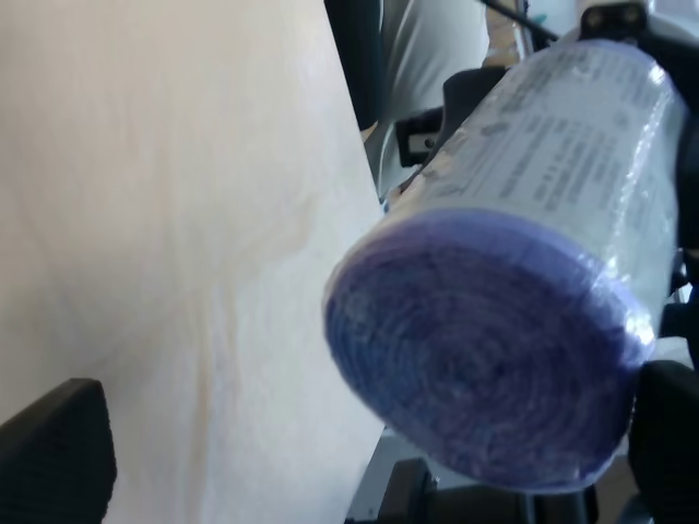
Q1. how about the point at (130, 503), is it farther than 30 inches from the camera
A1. no

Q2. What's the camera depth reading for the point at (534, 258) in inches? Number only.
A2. 4.3

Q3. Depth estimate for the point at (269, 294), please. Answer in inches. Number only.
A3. 20.1

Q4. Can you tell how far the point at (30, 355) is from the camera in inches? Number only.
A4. 11.6

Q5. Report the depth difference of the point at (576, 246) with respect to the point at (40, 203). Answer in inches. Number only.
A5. -8.1

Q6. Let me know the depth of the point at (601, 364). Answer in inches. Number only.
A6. 4.4

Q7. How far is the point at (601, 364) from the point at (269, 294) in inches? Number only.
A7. 16.2

